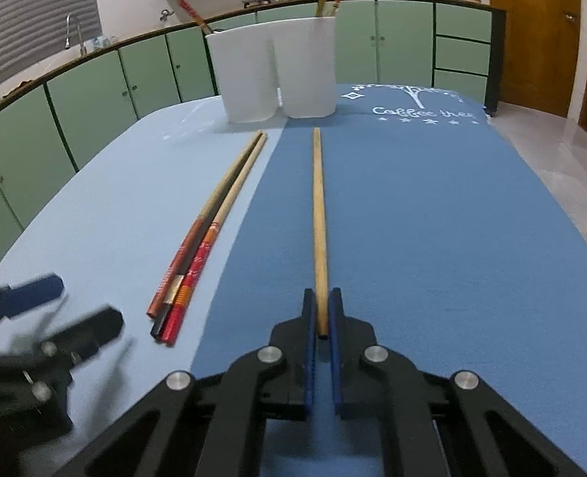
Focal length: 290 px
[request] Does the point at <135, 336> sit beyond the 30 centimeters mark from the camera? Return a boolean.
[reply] False
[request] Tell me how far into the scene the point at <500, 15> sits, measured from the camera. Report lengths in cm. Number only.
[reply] 102
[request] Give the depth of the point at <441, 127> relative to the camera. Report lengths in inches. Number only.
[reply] 11
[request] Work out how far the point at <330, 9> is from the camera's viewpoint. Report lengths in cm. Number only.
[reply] 145
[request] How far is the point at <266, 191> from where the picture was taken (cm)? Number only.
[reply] 22
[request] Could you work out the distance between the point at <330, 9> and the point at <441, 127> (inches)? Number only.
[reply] 70
